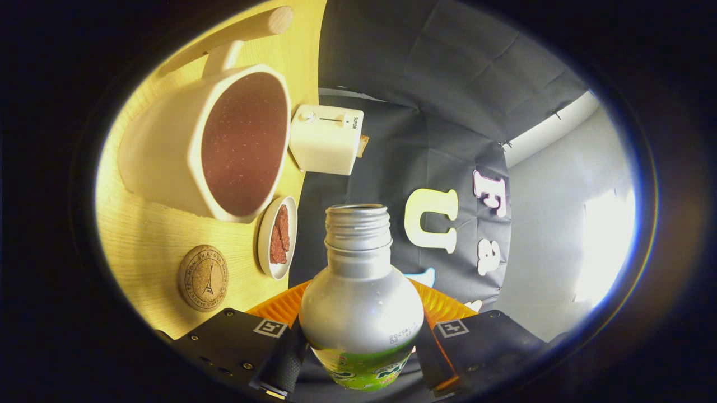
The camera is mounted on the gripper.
Nearer to camera: the small white dish seen at <267, 238>, or the white toaster seen at <326, 139>?

The small white dish.

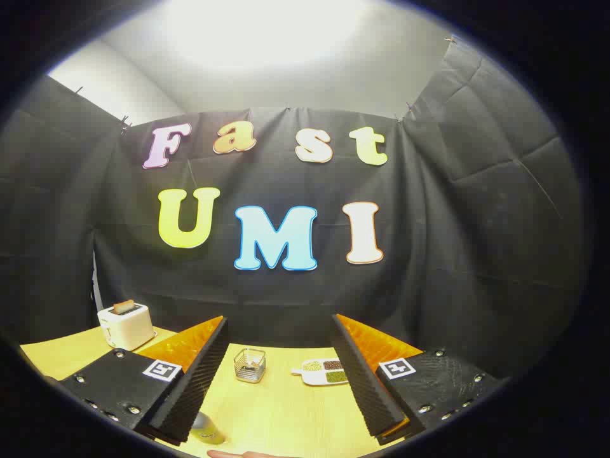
Nearer to camera: the spot at <244, 250>, or the white toaster seen at <126, 325>?

The white toaster seen at <126, 325>.

